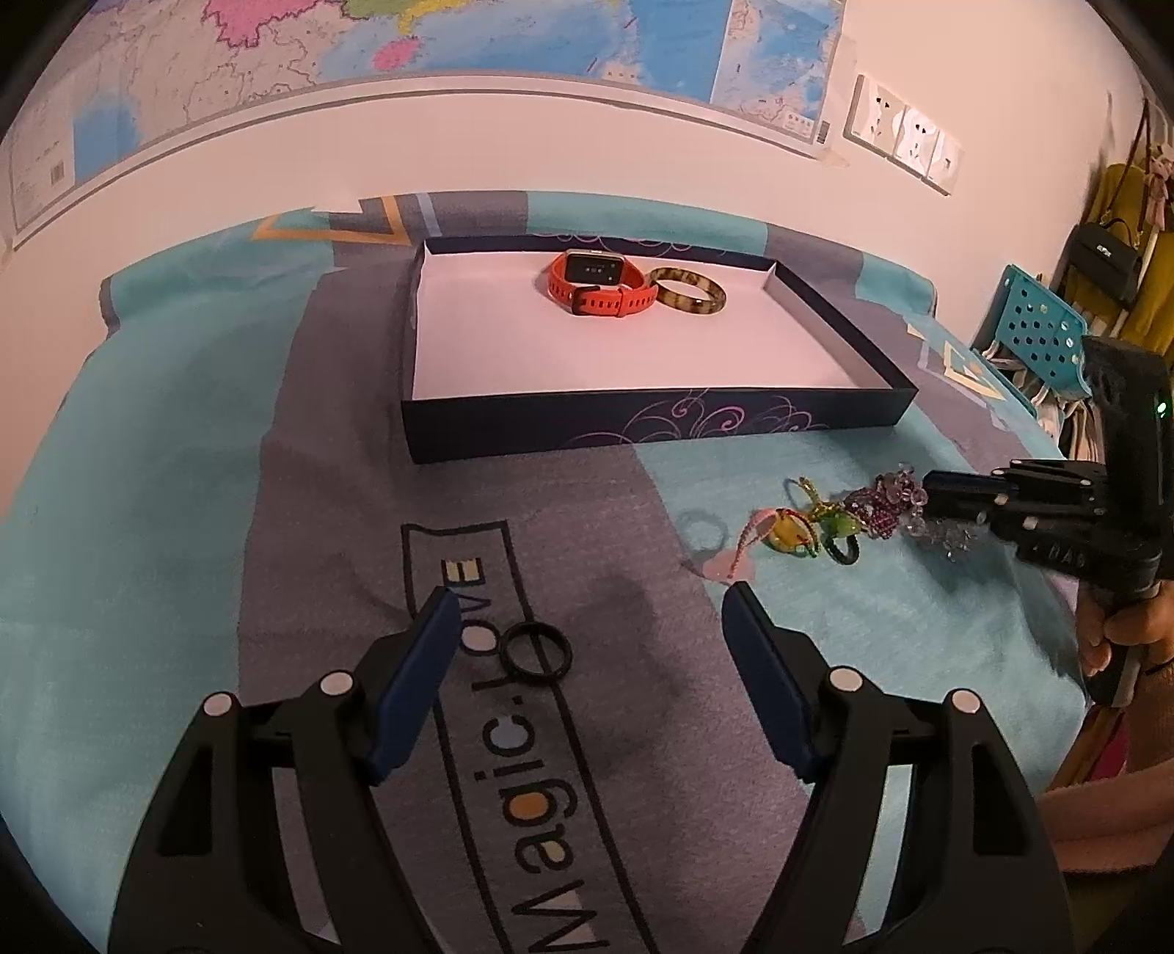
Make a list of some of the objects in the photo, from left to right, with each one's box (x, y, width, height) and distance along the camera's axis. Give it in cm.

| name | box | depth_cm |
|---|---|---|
| shallow rectangular box | [401, 237, 515, 227] | 22.1 |
| black hair tie | [499, 621, 74, 64] | 13.7 |
| red smartwatch | [547, 252, 112, 66] | 30.3 |
| brown striped bracelet | [648, 267, 78, 48] | 30.0 |

